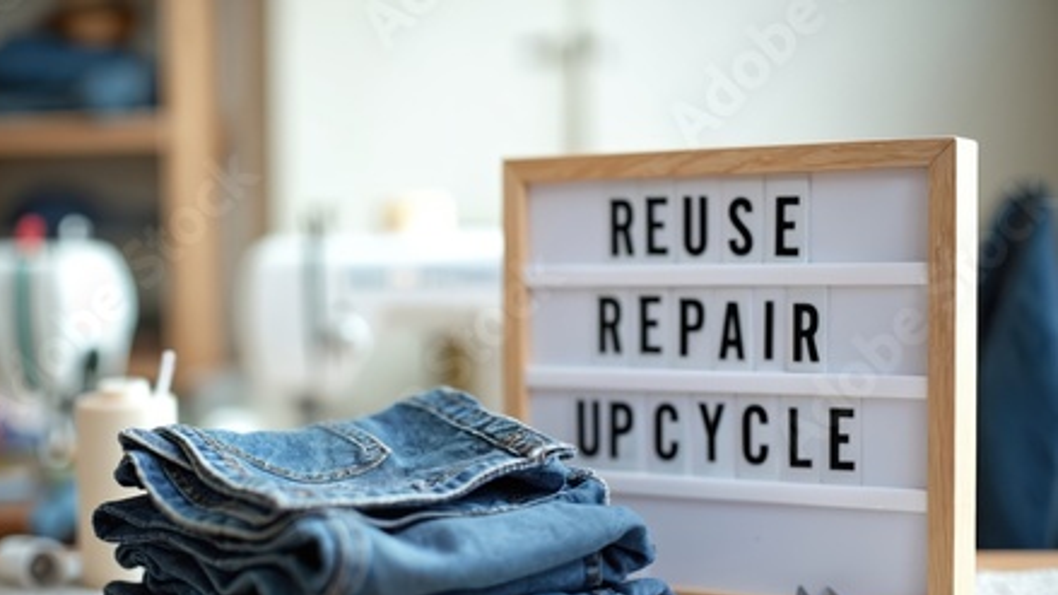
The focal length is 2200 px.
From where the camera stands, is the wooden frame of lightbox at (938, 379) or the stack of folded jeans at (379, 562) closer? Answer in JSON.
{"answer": "stack of folded jeans"}
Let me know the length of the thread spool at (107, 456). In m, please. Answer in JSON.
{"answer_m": 0.162}
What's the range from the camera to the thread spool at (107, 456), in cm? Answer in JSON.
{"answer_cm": 146.2}
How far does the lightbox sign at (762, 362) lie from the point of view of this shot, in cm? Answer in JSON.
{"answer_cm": 136.5}
